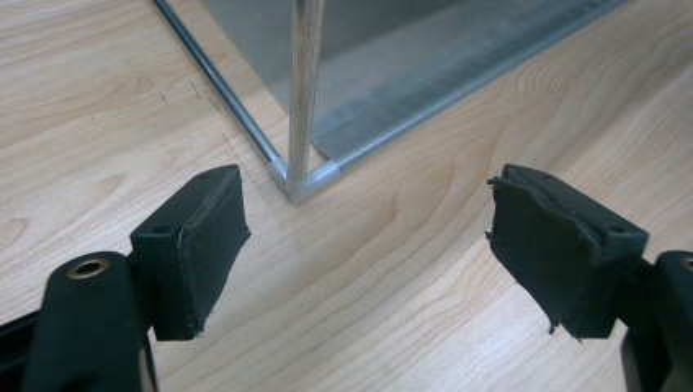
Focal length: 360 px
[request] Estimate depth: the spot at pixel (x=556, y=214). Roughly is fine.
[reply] 8 cm
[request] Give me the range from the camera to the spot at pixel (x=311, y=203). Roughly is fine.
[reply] 21 cm
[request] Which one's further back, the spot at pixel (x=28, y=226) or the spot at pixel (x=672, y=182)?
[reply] the spot at pixel (x=672, y=182)
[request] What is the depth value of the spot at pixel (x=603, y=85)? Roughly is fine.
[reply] 30 cm
